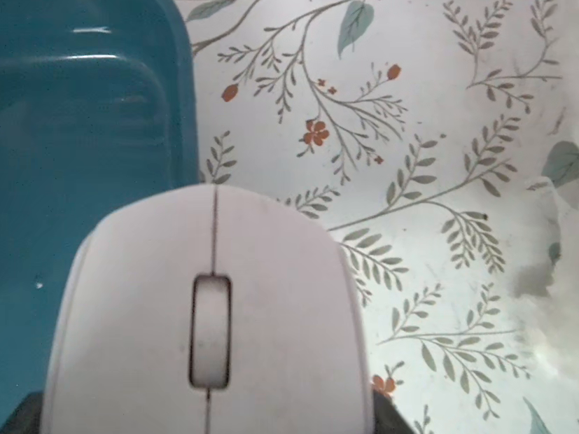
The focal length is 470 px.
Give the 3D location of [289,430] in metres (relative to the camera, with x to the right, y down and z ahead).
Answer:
(-0.001, 0.033, 0.086)

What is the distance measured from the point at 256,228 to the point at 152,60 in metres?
0.17

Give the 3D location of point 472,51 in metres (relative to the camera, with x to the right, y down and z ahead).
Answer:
(0.092, -0.082, 0.258)

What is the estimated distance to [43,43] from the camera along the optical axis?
0.723ft

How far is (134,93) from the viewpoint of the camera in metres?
0.23

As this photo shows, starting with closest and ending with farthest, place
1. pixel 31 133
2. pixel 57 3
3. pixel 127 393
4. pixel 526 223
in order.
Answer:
pixel 127 393, pixel 57 3, pixel 31 133, pixel 526 223

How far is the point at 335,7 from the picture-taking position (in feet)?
0.83

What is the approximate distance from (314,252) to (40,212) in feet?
0.59

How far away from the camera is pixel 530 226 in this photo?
0.25 metres

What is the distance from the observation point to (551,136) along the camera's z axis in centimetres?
25.6

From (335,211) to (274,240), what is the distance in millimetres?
146

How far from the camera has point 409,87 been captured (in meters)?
0.25

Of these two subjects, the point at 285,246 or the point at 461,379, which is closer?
the point at 285,246

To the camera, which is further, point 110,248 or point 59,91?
point 59,91

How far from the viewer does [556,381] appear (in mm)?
241

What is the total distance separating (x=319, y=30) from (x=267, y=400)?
0.673ft

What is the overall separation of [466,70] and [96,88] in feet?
0.63

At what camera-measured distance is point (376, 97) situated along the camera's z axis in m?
0.25

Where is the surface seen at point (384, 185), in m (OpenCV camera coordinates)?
(0.044, -0.016, 0.243)

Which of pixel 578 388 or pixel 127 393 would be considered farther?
pixel 578 388

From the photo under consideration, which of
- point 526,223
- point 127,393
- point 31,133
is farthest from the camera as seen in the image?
point 526,223

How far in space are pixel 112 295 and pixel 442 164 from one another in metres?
0.20

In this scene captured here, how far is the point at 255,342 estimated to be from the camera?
89 mm
